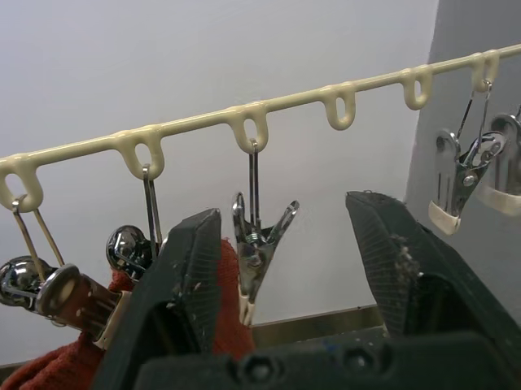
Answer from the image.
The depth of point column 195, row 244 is three inches.
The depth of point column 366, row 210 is four inches.
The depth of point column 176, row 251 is three inches.
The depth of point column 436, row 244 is three inches.
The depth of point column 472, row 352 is two inches.
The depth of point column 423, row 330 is three inches.
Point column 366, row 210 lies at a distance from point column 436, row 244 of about one inch.
